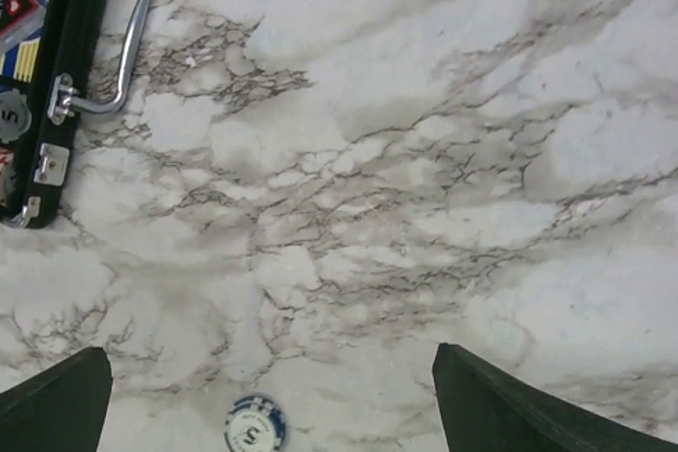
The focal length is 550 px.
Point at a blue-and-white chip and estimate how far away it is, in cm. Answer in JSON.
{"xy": [254, 423], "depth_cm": 35.4}
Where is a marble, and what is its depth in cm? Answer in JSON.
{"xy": [375, 155], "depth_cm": 32.8}
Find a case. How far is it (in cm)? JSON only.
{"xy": [81, 2], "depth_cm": 37.2}
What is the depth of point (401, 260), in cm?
32.5
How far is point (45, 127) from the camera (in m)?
0.38
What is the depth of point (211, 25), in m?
0.37
